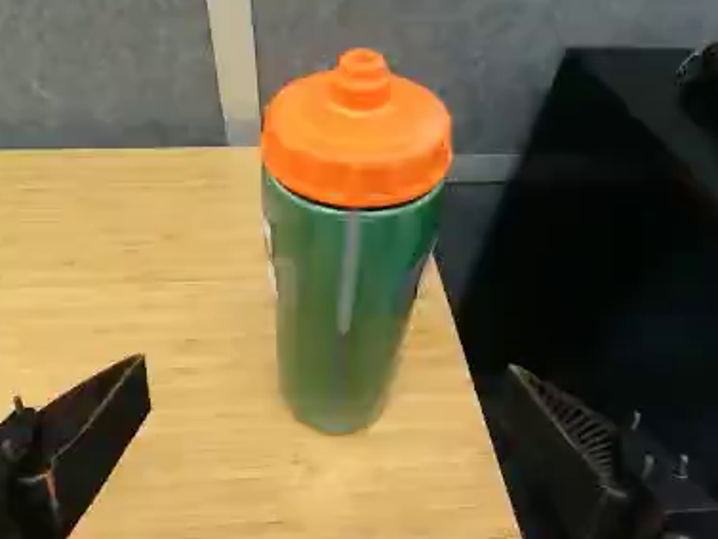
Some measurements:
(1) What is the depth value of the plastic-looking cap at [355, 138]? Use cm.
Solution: 14.9
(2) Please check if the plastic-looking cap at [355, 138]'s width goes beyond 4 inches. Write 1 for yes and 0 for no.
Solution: 0
